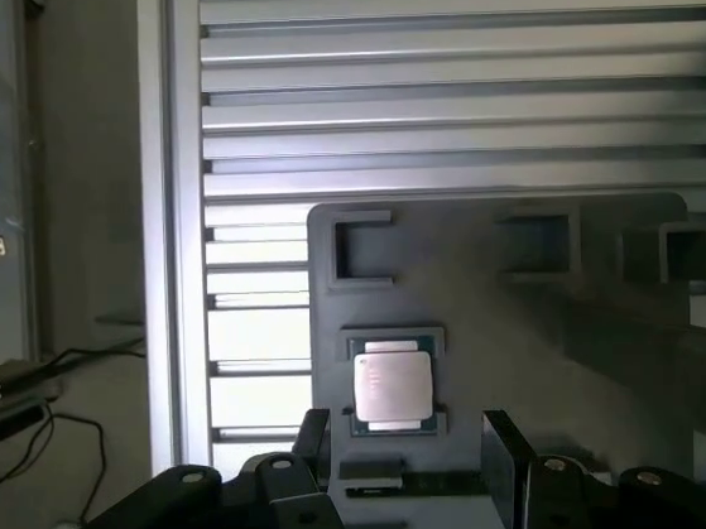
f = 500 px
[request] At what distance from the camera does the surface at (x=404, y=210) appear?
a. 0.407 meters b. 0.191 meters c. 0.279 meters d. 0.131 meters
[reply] c
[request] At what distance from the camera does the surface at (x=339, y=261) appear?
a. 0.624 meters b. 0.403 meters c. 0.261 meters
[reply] c
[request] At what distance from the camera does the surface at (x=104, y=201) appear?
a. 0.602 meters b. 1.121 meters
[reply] b
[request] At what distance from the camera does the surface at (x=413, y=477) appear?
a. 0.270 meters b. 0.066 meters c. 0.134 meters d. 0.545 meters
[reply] a
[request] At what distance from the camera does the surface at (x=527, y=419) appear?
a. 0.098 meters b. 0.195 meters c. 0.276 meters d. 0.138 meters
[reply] c
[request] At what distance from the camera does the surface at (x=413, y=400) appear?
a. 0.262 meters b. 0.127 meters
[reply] a
